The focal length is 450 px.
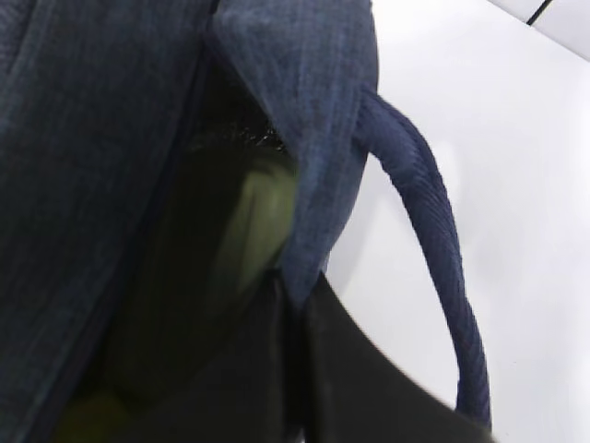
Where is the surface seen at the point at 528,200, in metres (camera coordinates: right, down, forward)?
(0.159, -0.003, 0.313)

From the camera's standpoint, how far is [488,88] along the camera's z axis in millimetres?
334

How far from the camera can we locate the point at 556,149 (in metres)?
0.322

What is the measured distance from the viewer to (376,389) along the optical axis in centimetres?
6.8

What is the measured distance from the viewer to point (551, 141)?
0.324 meters

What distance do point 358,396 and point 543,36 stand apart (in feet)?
1.192

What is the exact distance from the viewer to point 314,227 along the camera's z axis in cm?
10.7

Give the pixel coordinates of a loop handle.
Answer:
(433,250)

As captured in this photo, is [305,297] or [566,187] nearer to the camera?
[305,297]

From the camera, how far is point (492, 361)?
0.944 feet

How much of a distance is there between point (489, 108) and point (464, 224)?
90 mm

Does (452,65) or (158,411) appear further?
(452,65)

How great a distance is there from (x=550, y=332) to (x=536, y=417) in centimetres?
5.3

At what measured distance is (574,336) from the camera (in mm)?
291

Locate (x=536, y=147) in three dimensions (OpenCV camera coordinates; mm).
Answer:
(169, -41, 323)

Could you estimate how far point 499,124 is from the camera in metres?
0.327

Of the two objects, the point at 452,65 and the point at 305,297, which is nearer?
the point at 305,297

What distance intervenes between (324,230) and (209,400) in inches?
2.01
